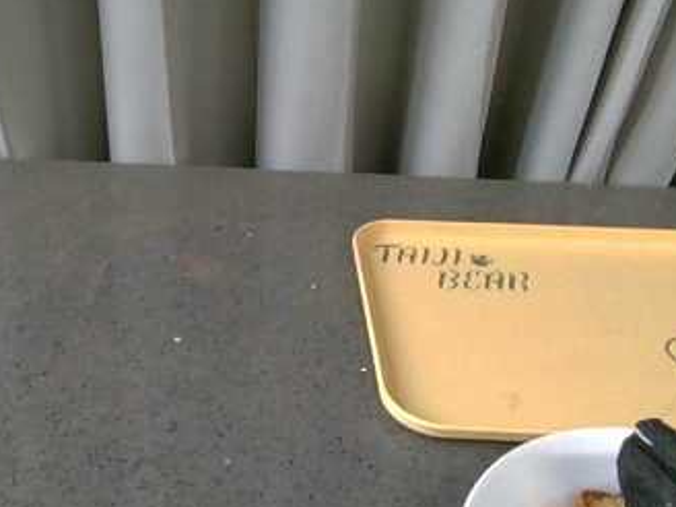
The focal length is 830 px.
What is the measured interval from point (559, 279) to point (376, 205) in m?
0.163

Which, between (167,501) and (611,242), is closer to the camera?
(167,501)

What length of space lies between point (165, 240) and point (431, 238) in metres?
0.202

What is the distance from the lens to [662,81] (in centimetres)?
70.5

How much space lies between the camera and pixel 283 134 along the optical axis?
71.6 cm

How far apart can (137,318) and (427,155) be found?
322mm

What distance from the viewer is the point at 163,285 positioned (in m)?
0.561

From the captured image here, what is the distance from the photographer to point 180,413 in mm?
452

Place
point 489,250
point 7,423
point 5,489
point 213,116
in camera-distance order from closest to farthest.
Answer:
point 5,489
point 7,423
point 489,250
point 213,116

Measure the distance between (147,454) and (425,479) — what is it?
0.144 metres

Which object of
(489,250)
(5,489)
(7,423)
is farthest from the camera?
(489,250)

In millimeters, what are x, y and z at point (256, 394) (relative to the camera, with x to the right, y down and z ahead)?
(-47, 81, 473)

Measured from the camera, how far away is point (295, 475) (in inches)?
16.57

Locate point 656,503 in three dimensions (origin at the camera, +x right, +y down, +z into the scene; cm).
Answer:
(3.6, 2.8, 9.9)

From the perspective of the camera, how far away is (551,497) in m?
0.403

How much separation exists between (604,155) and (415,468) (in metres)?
0.406

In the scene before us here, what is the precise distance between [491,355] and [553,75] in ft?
0.945

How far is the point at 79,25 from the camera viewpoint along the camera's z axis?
2.220 ft

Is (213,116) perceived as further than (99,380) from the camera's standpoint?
Yes

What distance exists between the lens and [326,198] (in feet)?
2.300

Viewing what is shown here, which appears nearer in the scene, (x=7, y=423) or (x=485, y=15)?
(x=7, y=423)

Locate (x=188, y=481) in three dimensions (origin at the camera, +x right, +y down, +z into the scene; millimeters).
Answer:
(-76, 115, 408)

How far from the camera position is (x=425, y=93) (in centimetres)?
70.9
